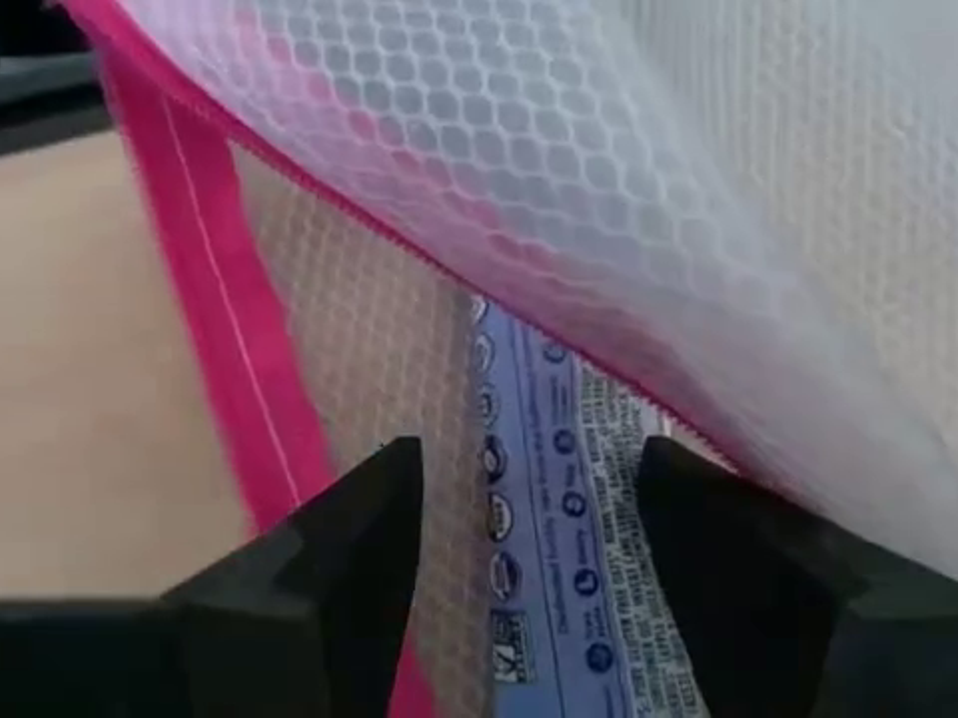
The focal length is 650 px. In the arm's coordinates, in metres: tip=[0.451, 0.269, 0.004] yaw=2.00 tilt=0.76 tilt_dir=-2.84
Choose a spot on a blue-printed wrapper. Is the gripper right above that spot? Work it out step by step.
Blue-printed wrapper: pixel (539, 539)
Spot straight below the gripper: (534, 470)
Offset right in the image ≈ 0.000 m
Offset up in the image ≈ -0.011 m
Image right, in the arm's axes = (cos(yaw), sin(yaw)) = (cos(2.00), sin(2.00)) = (-0.416, 0.909)
Image up, in the arm's axes = (-sin(yaw), cos(yaw)) = (-0.909, -0.416)
Move = offset right · image right + offset up · image up = 0.000 · (-0.416, 0.909) + (-0.011) · (-0.909, -0.416) = (0.010, 0.005) m
New position = tip + move = (0.451, 0.269) + (0.010, 0.005) = (0.461, 0.274) m
Distance to move = √(0.010² + 0.005²) = 0.011 m
Lined up (within 0.02 m)? 0.011 < 0.02, so yes
